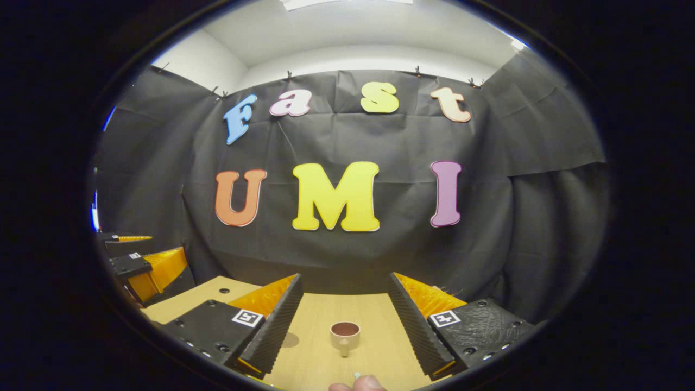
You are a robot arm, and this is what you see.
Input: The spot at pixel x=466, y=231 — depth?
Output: The depth of the spot at pixel x=466, y=231 is 63.6 centimetres.
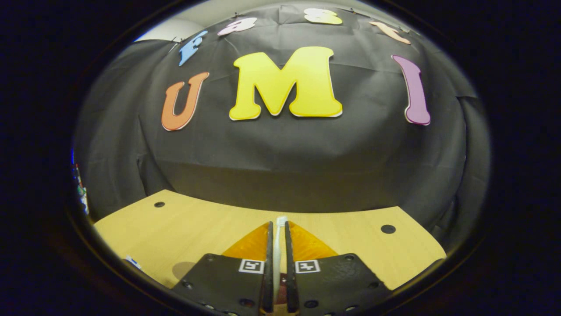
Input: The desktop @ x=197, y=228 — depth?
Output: The depth of the desktop @ x=197, y=228 is 30.5 centimetres.
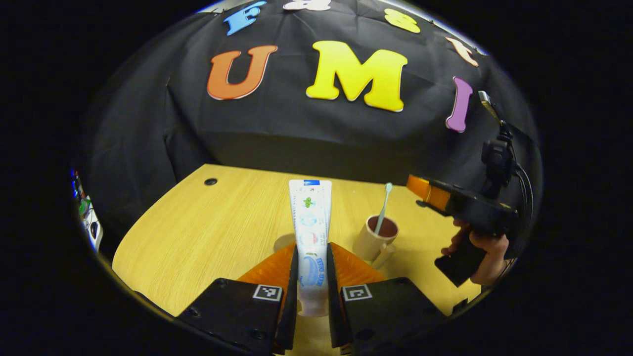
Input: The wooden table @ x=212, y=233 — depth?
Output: The depth of the wooden table @ x=212, y=233 is 29.8 centimetres.
